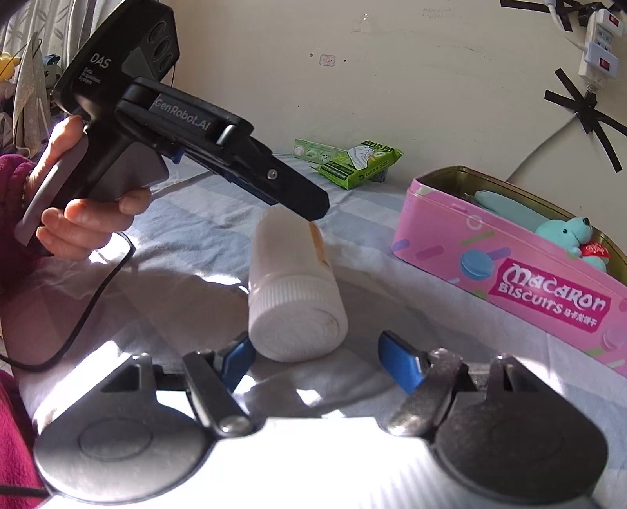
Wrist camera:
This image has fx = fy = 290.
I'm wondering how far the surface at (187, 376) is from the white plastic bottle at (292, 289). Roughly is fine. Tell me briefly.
About 6 cm apart.
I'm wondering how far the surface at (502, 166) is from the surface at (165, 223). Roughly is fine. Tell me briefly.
About 51 cm apart.
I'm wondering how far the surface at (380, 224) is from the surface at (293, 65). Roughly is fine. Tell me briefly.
About 44 cm apart.
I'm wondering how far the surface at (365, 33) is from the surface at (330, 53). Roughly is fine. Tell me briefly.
About 8 cm apart.
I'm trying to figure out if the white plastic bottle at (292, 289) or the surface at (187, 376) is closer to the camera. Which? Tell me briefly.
Going with the surface at (187, 376).
